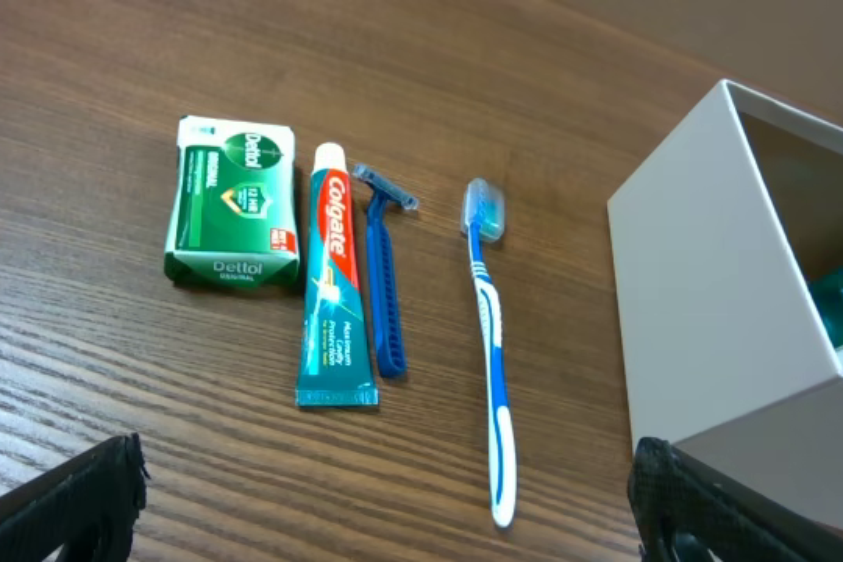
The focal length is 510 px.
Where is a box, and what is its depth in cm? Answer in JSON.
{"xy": [748, 209], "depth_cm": 21.6}
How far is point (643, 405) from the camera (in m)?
0.246
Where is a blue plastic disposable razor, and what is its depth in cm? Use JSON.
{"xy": [391, 353], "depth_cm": 22.9}
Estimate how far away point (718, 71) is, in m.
0.554
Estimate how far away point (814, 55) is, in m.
0.541
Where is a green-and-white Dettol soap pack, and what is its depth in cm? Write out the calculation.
Pixel: (230, 236)
Opposite edges: (176, 198), (294, 208)
Apparent span = √((294 − 176)² + (208 − 198)²) = 118 px
True span ≈ 5.1 cm
Depth = focal length × true span / apparent span = 510 × 5.1 / 118 = 22.0 cm
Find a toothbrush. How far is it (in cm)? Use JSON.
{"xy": [484, 195], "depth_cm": 29.9}
